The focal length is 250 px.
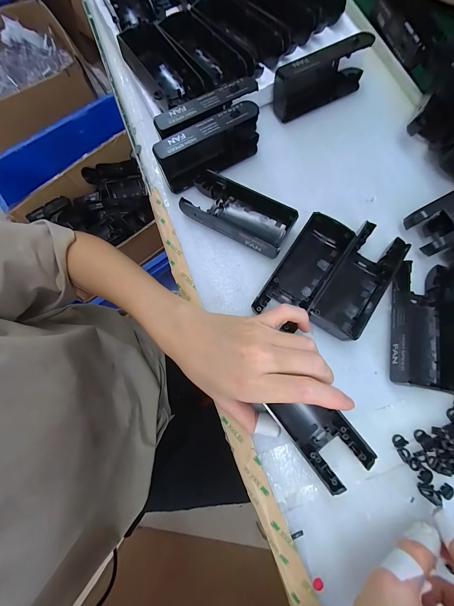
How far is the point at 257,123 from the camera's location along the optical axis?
28.1 centimetres

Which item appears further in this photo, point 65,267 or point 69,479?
point 65,267

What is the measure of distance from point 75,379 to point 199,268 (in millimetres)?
162

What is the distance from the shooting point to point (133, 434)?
0.354 meters

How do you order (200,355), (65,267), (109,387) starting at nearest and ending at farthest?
(200,355) < (65,267) < (109,387)

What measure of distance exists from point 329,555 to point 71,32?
218.7 cm

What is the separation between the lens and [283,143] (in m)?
0.282

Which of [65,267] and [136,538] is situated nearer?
[65,267]

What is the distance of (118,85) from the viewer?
0.328m

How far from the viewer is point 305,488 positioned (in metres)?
0.204

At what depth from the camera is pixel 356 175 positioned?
0.878 feet

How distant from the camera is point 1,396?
0.178m

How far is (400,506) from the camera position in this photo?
0.640 ft

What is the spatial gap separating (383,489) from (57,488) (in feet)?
0.853

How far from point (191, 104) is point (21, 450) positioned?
1.053ft

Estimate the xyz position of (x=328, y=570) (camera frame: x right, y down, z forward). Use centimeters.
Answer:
(7.6, 20.0, 19.0)

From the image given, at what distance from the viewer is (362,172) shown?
26.8 cm

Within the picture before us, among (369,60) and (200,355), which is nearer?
(200,355)

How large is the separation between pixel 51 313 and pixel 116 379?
0.134 meters

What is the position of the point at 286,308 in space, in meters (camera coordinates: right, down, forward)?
(0.046, 0.005, 0.194)

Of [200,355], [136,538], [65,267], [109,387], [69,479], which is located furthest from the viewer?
[136,538]

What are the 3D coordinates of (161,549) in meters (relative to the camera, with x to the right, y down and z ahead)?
(-0.182, 0.684, 0.707)

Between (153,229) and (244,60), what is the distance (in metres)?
0.395
